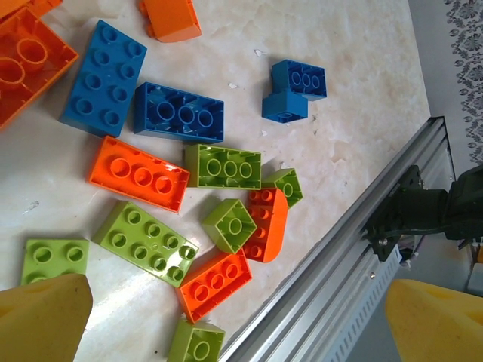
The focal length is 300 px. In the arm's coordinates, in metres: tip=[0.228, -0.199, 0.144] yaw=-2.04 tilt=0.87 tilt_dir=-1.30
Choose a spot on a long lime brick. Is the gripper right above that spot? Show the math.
Long lime brick: pixel (147, 243)
Going straight down, the gripper lands at: (116, 251)
Offset right in the image ≈ 0.019 m
Offset up in the image ≈ 0.004 m
Image right, in the arm's axes = (cos(yaw), sin(yaw)) = (cos(-2.04), sin(-2.04)) = (-0.452, -0.892)
Image up, in the arm's axes = (-sin(yaw), cos(yaw)) = (0.892, -0.452)
Move = offset right * image right + offset up * image up = 0.019 * (-0.452, -0.892) + 0.004 * (0.892, -0.452) = (-0.005, -0.019) m
Target = tip + move = (0.228, -0.199) + (-0.005, -0.019) = (0.223, -0.218) m
Distance to move = sqrt((-0.005)^2 + (-0.019)^2) = 0.01965 m
Lined up (within 0.02 m)? 0.01965 < 0.02, so yes
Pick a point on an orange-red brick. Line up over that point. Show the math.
Orange-red brick: pixel (139, 173)
Going straight down, the gripper lands at: (116, 251)
Offset right in the image ≈ 0.017 m
Offset up in the image ≈ 0.049 m
Image right, in the arm's axes = (cos(yaw), sin(yaw)) = (cos(-2.04), sin(-2.04)) = (-0.452, -0.892)
Image up, in the arm's axes = (-sin(yaw), cos(yaw)) = (0.892, -0.452)
Move = offset right * image right + offset up * image up = 0.017 * (-0.452, -0.892) + 0.049 * (0.892, -0.452) = (0.036, -0.037) m
Target = tip + move = (0.228, -0.199) + (0.036, -0.037) = (0.264, -0.236) m
Distance to move = sqrt(0.036^2 + (-0.037)^2) = 0.052 m
Already lined up (within 0.02 m)? 0.052 >= 0.02, so no
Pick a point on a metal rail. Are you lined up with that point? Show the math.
Metal rail: pixel (339, 256)
Going straight down, the gripper lands at: (116, 251)
Offset right in the image ≈ 0.283 m
Offset up in the image ≈ -0.034 m
Image right, in the arm's axes = (cos(yaw), sin(yaw)) = (cos(-2.04), sin(-2.04)) = (-0.452, -0.892)
Image up, in the arm's axes = (-sin(yaw), cos(yaw)) = (0.892, -0.452)
Move = offset right * image right + offset up * image up = 0.283 * (-0.452, -0.892) + (-0.034) * (0.892, -0.452) = (-0.158, -0.237) m
Target = tip + move = (0.228, -0.199) + (-0.158, -0.237) = (0.070, -0.436) m
Distance to move = sqrt((-0.158)^2 + (-0.237)^2) = 0.285 m
Lined up (within 0.02 m)? 0.285 >= 0.02, so no
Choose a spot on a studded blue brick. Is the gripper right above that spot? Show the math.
Studded blue brick: pixel (106, 79)
Going straight down, the gripper lands at: (116, 251)
Offset right in the image ≈ -0.012 m
Offset up in the image ≈ 0.103 m
Image right, in the arm's axes = (cos(yaw), sin(yaw)) = (cos(-2.04), sin(-2.04)) = (-0.452, -0.892)
Image up, in the arm's axes = (-sin(yaw), cos(yaw)) = (0.892, -0.452)
Move = offset right * image right + offset up * image up = -0.012 * (-0.452, -0.892) + 0.103 * (0.892, -0.452) = (0.097, -0.036) m
Target = tip + move = (0.228, -0.199) + (0.097, -0.036) = (0.325, -0.235) m
Distance to move = sqrt(0.097^2 + (-0.036)^2) = 0.103 m
Lined up (within 0.02 m)? 0.103 >= 0.02, so no
